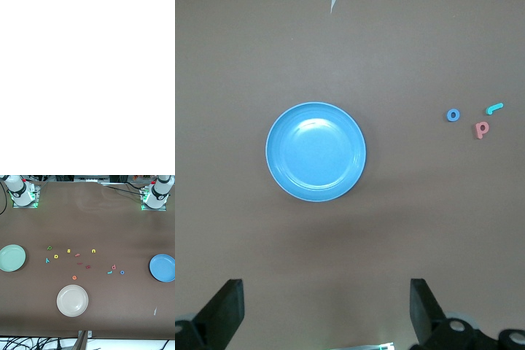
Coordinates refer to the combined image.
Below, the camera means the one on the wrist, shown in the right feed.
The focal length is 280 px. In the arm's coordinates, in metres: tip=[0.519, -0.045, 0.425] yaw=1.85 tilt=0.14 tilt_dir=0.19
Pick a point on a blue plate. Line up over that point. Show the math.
Blue plate: at (316, 152)
Going straight down, the gripper lands at: (343, 162)
Error right in the image ~ -0.055 m
Error up in the image ~ 0.020 m
Image right, in the arm's axes = (cos(yaw), sin(yaw)) = (cos(1.85), sin(1.85)) = (-0.276, 0.961)
Image up, in the arm's axes = (-sin(yaw), cos(yaw)) = (-0.961, -0.276)
Move = error right * image right + error up * image up = -0.055 * (-0.276, 0.961) + 0.020 * (-0.961, -0.276) = (-0.004, -0.058) m
Goal = tip + move = (0.519, -0.045) + (-0.004, -0.058) = (0.515, -0.103) m
Distance to move = sqrt((-0.004)**2 + (-0.058)**2) = 0.058 m
Lined up before the move (within 0.02 m)? 0.058 >= 0.02, so no
